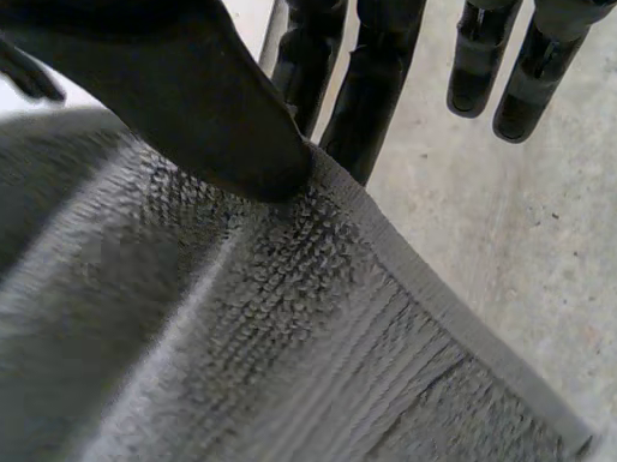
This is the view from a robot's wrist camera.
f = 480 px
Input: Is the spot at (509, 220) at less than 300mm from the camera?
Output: nope
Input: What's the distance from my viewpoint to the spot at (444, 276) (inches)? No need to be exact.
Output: 27in
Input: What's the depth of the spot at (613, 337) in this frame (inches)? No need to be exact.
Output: 22in
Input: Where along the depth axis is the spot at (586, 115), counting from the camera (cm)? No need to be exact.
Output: 61cm
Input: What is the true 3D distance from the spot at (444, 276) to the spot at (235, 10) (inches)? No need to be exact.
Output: 27in
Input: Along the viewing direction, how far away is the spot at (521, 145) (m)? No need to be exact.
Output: 0.65m
